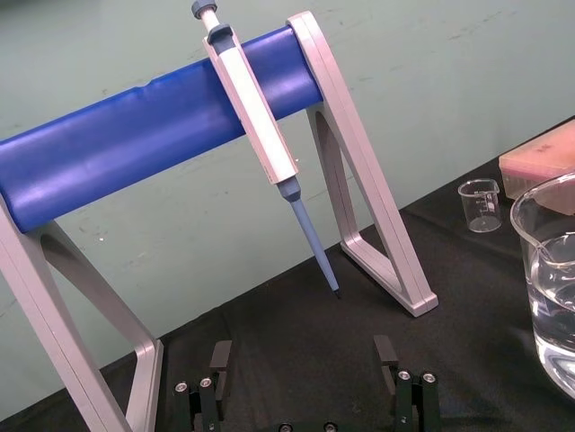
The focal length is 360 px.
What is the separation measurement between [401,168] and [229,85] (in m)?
0.60

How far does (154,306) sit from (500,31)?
3.021 feet

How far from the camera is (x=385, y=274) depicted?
34.8cm

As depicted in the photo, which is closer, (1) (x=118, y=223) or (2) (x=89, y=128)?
(2) (x=89, y=128)

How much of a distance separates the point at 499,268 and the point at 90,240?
2.055 ft

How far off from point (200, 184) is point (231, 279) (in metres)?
0.21

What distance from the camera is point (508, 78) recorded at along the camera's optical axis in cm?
80.2

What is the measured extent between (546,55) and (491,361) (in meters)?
0.86

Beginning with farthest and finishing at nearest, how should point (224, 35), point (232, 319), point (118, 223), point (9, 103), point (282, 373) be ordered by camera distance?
point (118, 223) → point (9, 103) → point (232, 319) → point (282, 373) → point (224, 35)

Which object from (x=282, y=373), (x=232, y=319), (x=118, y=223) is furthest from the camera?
(x=118, y=223)

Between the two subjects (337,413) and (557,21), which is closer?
(337,413)

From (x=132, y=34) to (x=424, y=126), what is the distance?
586mm

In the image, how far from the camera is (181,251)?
0.68 meters

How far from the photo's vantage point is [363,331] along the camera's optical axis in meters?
0.31

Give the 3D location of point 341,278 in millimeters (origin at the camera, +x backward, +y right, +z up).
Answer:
(-388, 56, -68)

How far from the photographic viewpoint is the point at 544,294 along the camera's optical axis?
0.611ft

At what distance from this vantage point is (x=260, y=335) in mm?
363

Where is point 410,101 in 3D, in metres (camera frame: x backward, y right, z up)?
(-0.738, 0.248, 0.239)

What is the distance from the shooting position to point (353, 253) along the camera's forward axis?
401 mm

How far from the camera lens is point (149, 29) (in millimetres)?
558

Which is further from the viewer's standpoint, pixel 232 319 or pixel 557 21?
pixel 557 21

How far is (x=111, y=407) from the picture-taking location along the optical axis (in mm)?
263

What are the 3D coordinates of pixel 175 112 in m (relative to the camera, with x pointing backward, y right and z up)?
(-0.275, -0.089, 0.080)
